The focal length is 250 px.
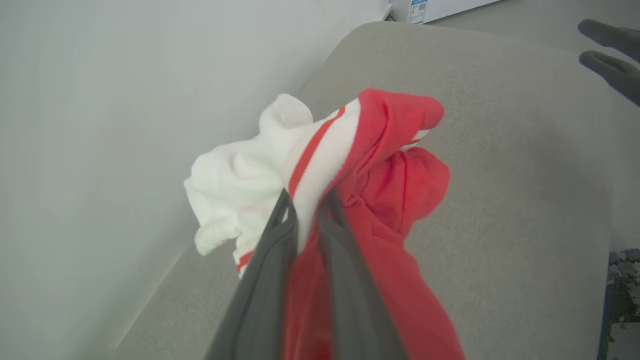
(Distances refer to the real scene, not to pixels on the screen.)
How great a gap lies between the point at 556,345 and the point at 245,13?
2.165 feet

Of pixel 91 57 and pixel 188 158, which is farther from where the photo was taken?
pixel 188 158

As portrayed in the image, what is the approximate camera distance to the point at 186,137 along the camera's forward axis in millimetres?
458

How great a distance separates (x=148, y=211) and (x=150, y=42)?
294 millimetres

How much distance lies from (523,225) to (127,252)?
657 mm

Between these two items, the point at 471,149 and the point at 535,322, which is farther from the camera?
the point at 471,149

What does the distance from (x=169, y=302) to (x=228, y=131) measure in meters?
0.33

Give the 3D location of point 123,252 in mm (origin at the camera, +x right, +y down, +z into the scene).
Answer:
(-367, 153, 446)

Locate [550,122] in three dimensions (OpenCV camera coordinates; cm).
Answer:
(38.1, -8.0, 38.6)

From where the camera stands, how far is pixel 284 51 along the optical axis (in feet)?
1.83

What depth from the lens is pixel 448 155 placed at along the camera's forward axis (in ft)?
1.23

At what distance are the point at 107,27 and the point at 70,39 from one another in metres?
0.04

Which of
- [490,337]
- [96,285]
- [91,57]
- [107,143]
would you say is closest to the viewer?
[490,337]

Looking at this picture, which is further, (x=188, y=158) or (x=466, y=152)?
(x=188, y=158)

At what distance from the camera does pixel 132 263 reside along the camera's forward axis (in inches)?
18.54

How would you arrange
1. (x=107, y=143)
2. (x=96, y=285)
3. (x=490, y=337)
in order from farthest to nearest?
(x=96, y=285) > (x=107, y=143) > (x=490, y=337)

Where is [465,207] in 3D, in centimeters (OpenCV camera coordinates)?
(20.2, 5.0, 33.5)

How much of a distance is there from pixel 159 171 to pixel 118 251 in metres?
0.17

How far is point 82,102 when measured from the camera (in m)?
0.31

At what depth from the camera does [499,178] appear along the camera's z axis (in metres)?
0.35

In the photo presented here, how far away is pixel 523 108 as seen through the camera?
405mm

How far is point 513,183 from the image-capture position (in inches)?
13.67

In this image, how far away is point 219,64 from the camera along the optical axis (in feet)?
1.47
